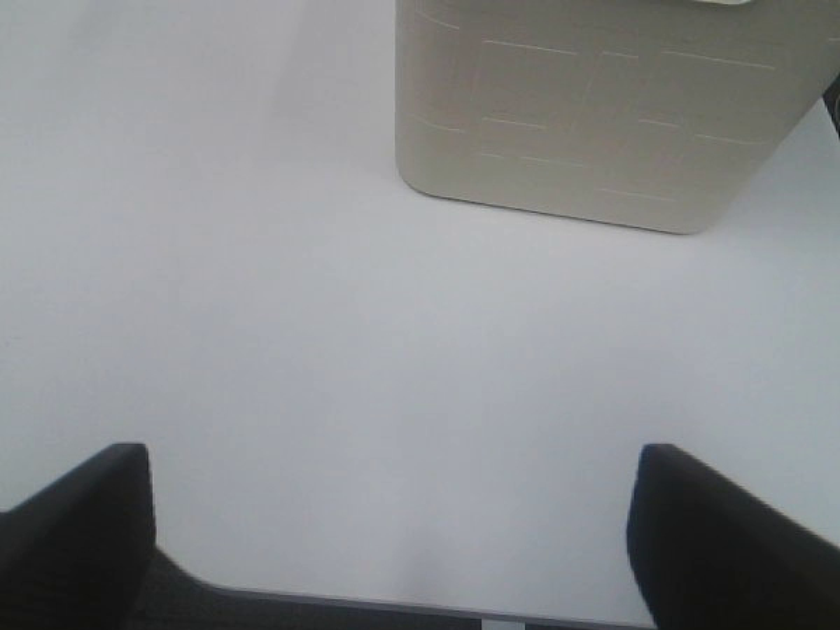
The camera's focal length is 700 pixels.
What's the approach distance from the fingertips to the beige basket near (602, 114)? Roughly is fine. Answer in a sentence. Only counting the approach direction, the beige basket is forward of the fingertip plane by 11 in.
What translation, sideways and vertical only, points the jaws at the beige basket? Roughly is fine. Answer in a sentence. For a straight-on approach to the beige basket, shift the end effector 5 in to the right and 1 in up.
